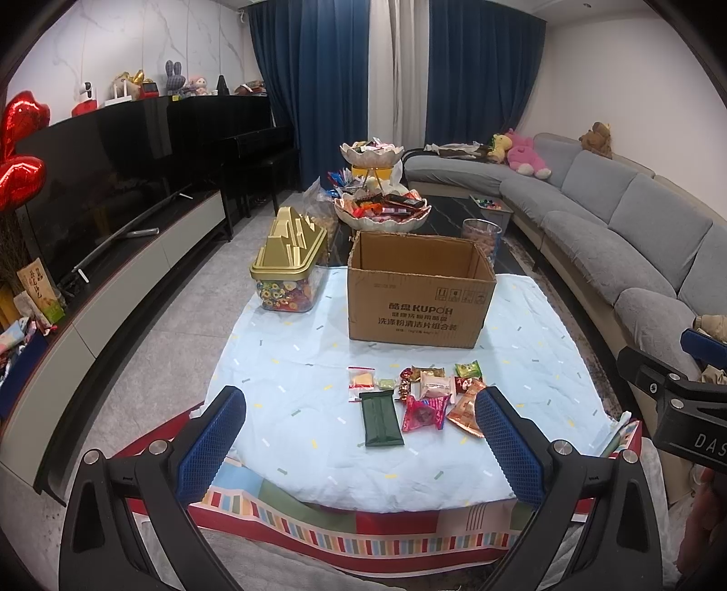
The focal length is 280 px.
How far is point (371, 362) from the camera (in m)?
0.471
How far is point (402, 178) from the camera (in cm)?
217.7
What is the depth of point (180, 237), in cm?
126.8
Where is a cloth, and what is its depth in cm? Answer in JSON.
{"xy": [301, 436], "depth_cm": 36.5}
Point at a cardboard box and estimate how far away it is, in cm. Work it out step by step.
Pixel: (415, 290)
Opposite edges: (347, 284), (492, 295)
Apparent span = √((492 - 347)² + (295 - 284)²) = 145 px
Actual span ≈ 22.9 cm
Distance = focal length × actual span / apparent span = 280 × 22.9 / 145 = 44.2 cm
